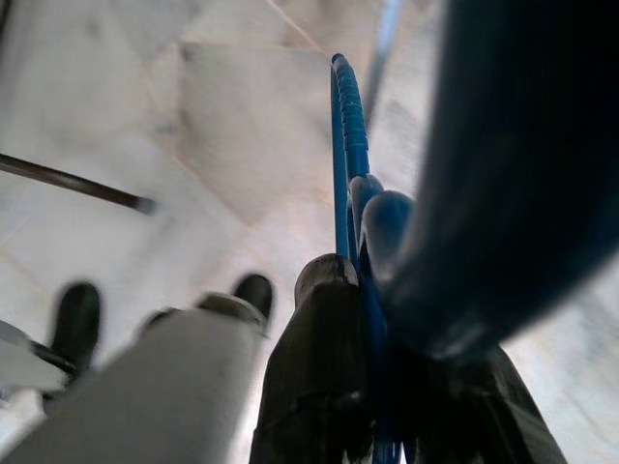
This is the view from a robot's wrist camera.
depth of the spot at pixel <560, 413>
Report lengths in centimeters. 64
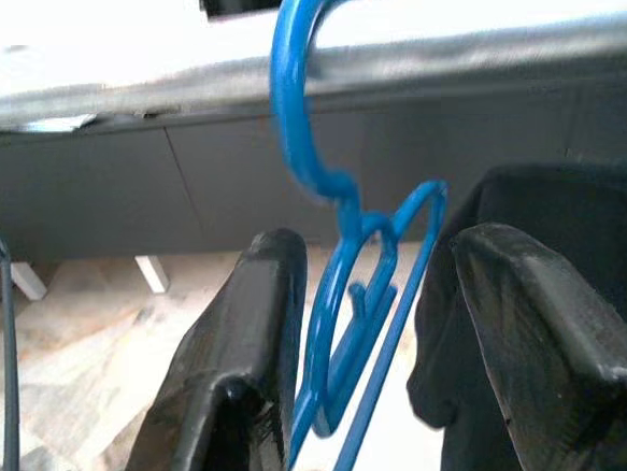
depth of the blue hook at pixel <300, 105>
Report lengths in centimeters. 10
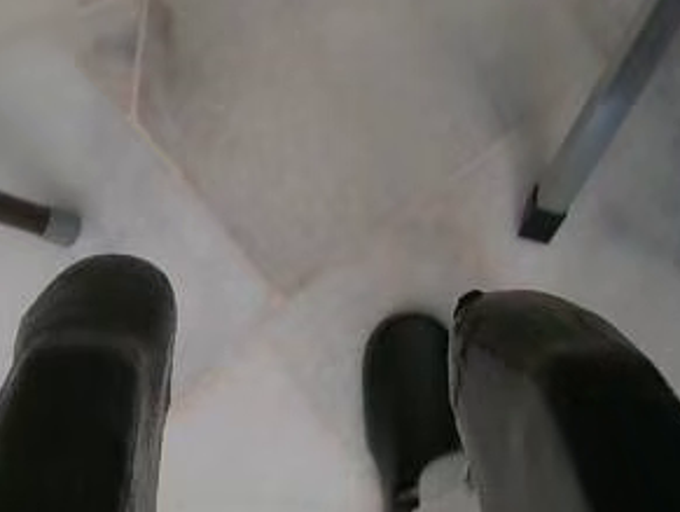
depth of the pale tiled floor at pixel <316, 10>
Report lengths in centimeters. 67
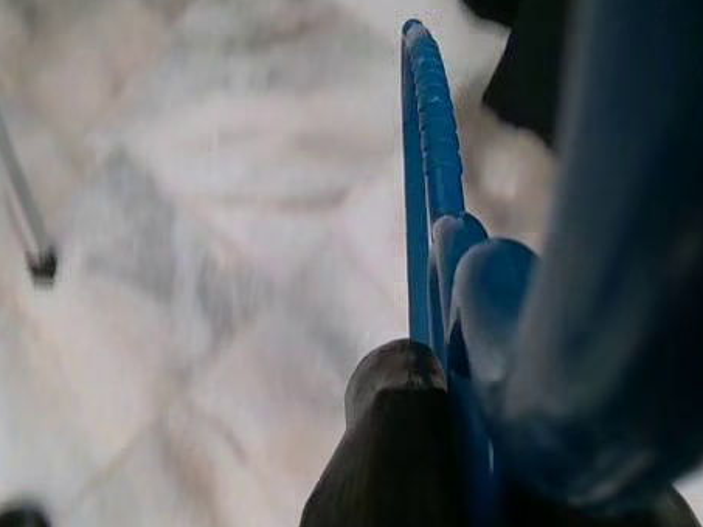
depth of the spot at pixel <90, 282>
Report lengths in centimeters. 72
